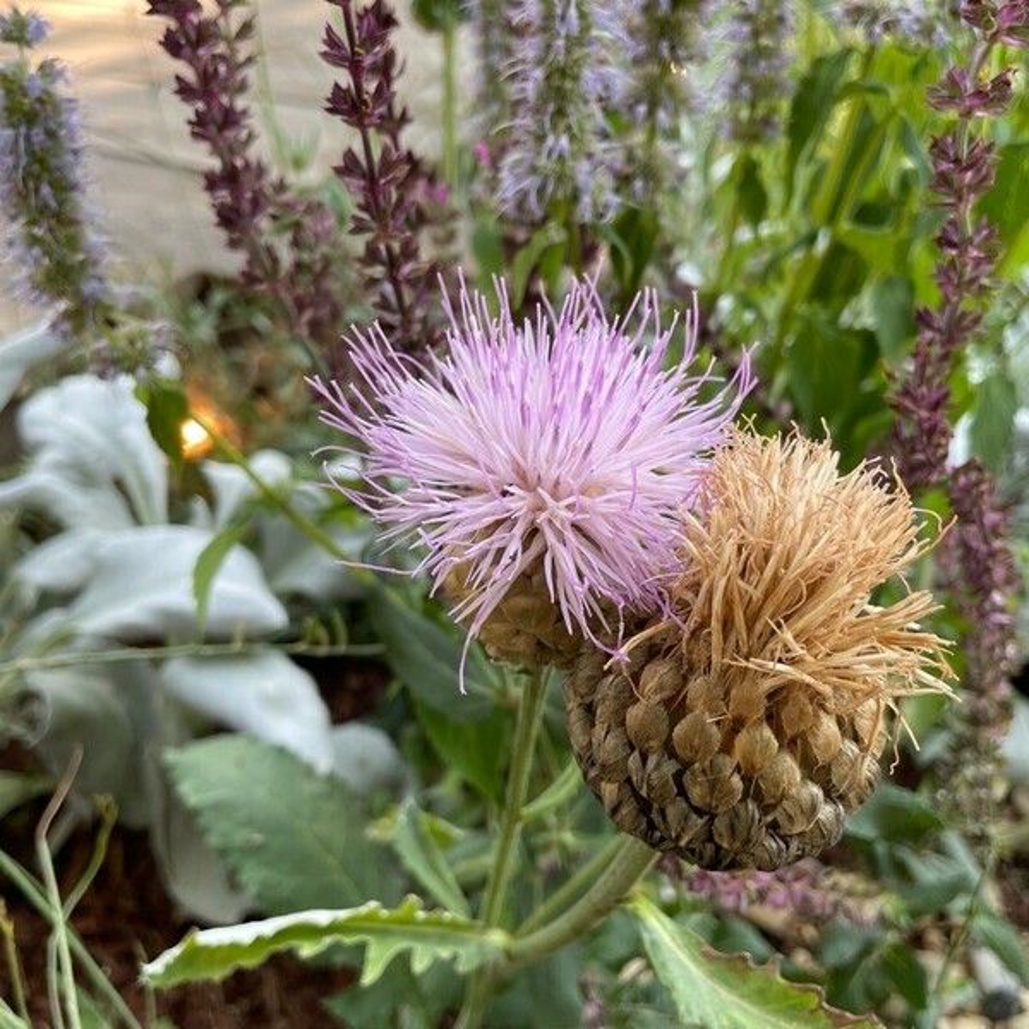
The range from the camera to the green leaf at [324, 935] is 26.5 centimetres.
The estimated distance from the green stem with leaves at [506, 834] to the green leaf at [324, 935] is 3.3 centimetres.
